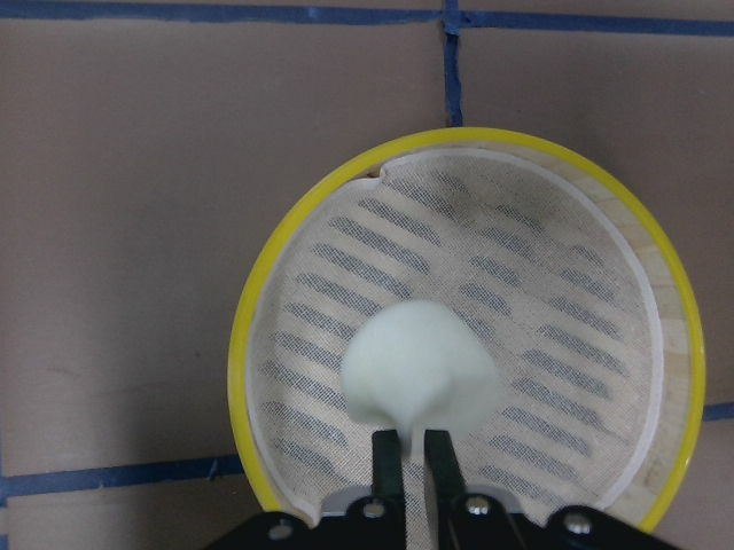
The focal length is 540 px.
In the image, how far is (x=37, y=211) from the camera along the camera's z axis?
261 millimetres

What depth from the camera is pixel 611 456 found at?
27.7 cm

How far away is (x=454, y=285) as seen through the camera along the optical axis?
269mm

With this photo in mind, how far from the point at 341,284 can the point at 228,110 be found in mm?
107

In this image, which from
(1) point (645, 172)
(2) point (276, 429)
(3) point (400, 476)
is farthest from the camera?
(1) point (645, 172)

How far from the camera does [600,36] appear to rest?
30.4 cm

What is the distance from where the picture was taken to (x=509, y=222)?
27.1cm

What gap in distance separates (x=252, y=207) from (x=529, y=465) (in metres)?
0.194

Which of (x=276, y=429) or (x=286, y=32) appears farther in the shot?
(x=286, y=32)

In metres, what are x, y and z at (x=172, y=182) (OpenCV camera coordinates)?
(-0.103, -0.046, 0.271)

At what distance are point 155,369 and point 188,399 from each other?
0.074 ft

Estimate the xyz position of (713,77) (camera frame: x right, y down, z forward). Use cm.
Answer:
(20.0, -11.7, 31.7)

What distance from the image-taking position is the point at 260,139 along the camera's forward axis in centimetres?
27.7

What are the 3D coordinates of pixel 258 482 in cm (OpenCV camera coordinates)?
(-5.2, 9.2, 23.6)

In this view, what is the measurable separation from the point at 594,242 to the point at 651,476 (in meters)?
0.119

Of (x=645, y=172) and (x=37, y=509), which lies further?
(x=645, y=172)

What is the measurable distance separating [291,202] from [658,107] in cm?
21.9

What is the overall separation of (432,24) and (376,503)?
9.98 inches

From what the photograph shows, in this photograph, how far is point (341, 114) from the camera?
11.12 inches

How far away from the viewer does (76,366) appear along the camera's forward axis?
0.266 m

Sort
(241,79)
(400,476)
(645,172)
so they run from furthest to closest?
(645,172) → (241,79) → (400,476)

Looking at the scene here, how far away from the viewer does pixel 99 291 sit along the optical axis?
267 millimetres

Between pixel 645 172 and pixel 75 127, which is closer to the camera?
pixel 75 127
